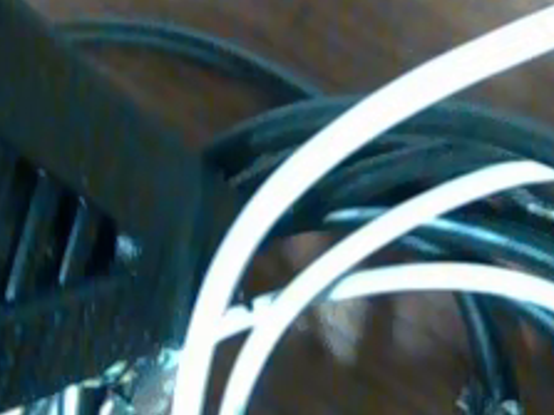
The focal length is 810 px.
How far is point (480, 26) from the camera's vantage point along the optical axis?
4.71 inches

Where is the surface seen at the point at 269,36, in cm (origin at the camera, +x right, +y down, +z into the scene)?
(-0.1, -2.7, 12.6)

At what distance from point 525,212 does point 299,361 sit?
0.038m

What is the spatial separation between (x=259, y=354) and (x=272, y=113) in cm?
3.5

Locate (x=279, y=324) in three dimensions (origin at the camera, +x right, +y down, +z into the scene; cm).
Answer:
(0.0, 1.5, 10.3)

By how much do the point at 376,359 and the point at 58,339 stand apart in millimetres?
55

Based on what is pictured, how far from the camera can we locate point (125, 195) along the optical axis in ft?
0.241

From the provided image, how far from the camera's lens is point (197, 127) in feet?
0.413

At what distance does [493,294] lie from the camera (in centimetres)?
10.2

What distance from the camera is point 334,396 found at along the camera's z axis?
11.5 centimetres

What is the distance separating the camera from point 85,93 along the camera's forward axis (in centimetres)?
6.5

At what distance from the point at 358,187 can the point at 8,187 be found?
5.2 cm

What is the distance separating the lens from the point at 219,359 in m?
0.116

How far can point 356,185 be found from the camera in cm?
10.5

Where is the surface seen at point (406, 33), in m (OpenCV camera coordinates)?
(0.020, -0.026, 0.122)

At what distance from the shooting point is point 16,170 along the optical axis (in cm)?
6.3

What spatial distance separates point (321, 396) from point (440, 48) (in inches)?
2.13
